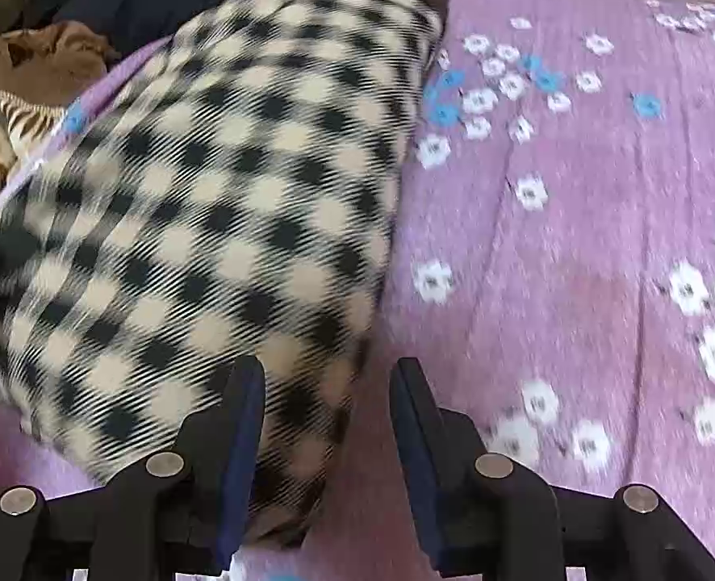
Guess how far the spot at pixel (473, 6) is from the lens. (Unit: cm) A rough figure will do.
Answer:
39 cm
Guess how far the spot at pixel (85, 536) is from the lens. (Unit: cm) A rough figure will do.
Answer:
6 cm
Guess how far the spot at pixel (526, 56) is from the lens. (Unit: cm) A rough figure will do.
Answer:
33 cm
